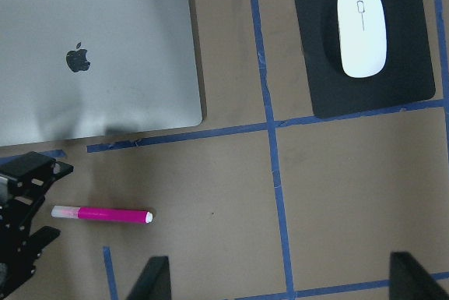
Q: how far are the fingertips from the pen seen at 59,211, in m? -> Around 0.429 m
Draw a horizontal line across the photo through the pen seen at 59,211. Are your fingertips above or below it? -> Below
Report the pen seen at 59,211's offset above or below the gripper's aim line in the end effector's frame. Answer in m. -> Down by 0.086 m
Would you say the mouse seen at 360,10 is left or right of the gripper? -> Right
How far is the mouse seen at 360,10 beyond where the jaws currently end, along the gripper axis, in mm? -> Around 313 mm
